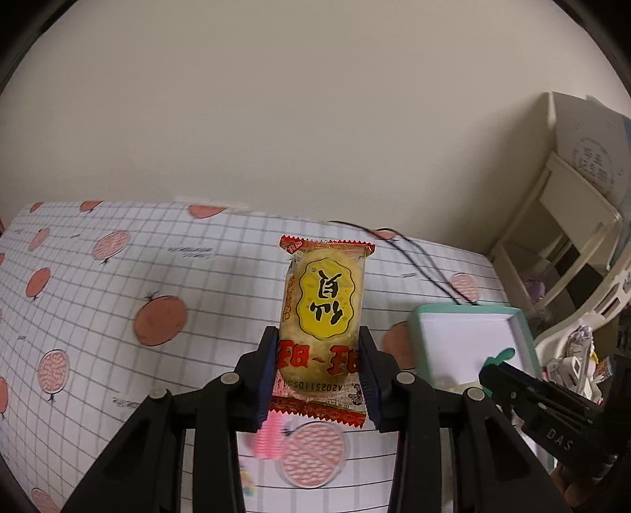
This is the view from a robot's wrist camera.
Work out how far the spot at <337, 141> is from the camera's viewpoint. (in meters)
0.309 m
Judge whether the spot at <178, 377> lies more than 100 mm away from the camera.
yes
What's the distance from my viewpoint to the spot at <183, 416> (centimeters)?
6.2 cm
